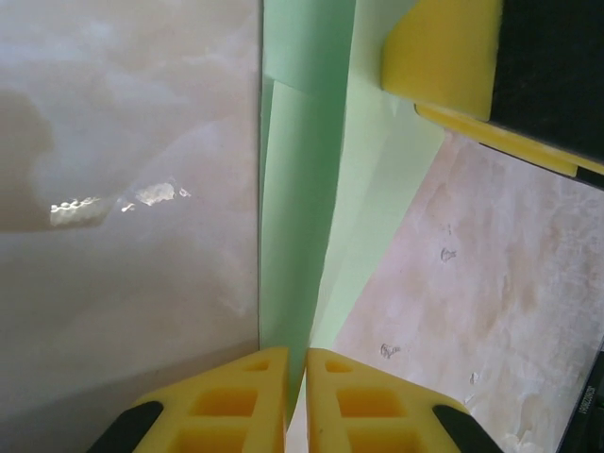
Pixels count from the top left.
Not the pixel distance, the real one: how far is the point at (543, 121) from the point at (201, 334) in m? Roughly is fine. 0.08 m
The point at (543, 121) and the point at (366, 317): how much farther off is the second one in m? Roughly is fine. 0.07 m
does the point at (201, 334) sit closer to the lens than the point at (546, 38) does no
Quick one: depth of the point at (167, 35) in m? Roughly is fine. 0.08 m
Checking: how far is the point at (62, 234) from my camera right now in m? Roughly is fine. 0.07 m
What's the distance from my viewpoint to the point at (18, 193) in m? Roughly is fine. 0.06 m
